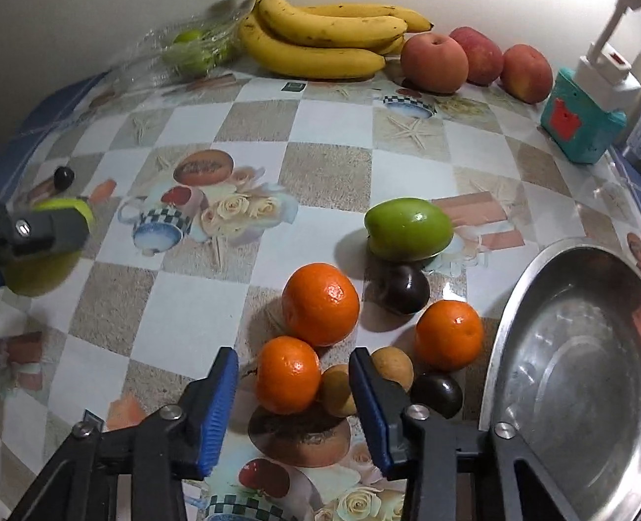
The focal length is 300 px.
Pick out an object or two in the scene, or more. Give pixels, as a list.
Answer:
- steel bowl [583, 383]

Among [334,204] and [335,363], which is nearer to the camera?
[335,363]

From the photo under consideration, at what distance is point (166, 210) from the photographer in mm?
205

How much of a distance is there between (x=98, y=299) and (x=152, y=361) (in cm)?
7.0

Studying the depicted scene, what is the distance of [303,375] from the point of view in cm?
12.3

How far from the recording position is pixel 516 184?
0.212 m

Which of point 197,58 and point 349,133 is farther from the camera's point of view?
point 197,58

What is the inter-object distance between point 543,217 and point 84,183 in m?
0.422

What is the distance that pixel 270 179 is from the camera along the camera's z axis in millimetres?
215

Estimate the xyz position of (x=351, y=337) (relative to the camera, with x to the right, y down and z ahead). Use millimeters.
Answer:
(17, 42, 162)

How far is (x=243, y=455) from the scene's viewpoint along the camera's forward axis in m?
0.131

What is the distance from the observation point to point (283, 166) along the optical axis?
221mm

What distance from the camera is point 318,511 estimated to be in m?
0.117

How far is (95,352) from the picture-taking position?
155mm

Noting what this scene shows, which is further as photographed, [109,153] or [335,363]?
[109,153]

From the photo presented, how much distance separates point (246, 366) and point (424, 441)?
115mm

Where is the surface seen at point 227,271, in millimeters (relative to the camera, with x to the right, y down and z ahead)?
(-57, 7, 182)
